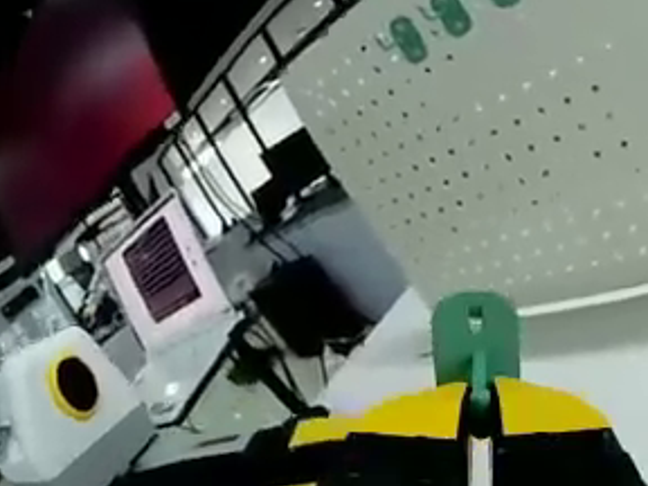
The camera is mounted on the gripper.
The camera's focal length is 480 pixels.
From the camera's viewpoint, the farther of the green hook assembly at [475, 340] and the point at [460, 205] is the point at [460, 205].
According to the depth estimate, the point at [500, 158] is 40 cm from the camera.
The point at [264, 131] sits 547 cm from the camera.
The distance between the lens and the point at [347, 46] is 44 cm.
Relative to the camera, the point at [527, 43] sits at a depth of 32 cm.
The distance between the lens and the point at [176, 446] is 21 cm.
